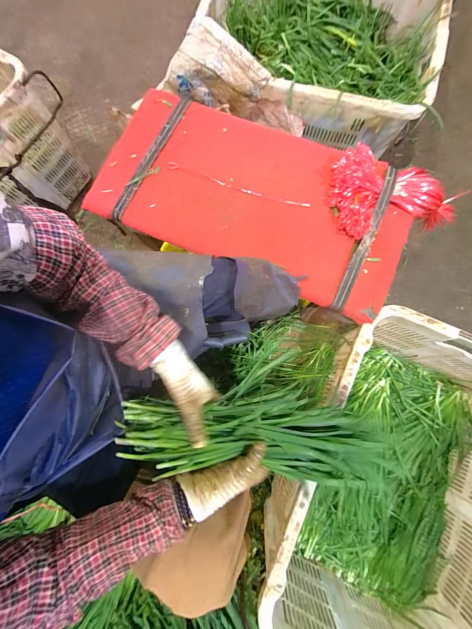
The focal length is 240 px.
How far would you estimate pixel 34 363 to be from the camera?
0.239m

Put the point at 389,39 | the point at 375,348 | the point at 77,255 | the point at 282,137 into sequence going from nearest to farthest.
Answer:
the point at 77,255 < the point at 282,137 < the point at 375,348 < the point at 389,39

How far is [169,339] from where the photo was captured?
34.1cm

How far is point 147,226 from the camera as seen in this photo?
0.541m

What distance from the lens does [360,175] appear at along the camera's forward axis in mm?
494

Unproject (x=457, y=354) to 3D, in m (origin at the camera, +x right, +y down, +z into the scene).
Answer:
(0.529, 0.097, 0.568)

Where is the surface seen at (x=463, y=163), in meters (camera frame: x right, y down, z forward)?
(0.998, -0.664, 1.043)

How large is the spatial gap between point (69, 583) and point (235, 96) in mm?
1032

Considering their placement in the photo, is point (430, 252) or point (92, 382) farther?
point (430, 252)

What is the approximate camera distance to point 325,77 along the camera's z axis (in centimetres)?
74.5

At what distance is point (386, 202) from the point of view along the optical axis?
517 millimetres

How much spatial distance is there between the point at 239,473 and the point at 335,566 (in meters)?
0.590

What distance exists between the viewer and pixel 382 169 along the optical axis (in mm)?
534

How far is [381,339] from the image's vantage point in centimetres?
67.5

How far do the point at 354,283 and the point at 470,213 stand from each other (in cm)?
88.5

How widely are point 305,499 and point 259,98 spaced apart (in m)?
0.989

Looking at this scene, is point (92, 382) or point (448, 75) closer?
point (92, 382)

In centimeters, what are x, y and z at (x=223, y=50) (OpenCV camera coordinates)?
(-3.1, -69.0, 61.9)

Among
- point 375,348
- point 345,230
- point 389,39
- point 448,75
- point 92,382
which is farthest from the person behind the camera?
point 448,75

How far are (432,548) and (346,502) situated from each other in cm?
21.9

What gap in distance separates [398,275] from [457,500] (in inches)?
27.75

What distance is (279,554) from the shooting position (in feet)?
1.398

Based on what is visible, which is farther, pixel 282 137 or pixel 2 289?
pixel 282 137
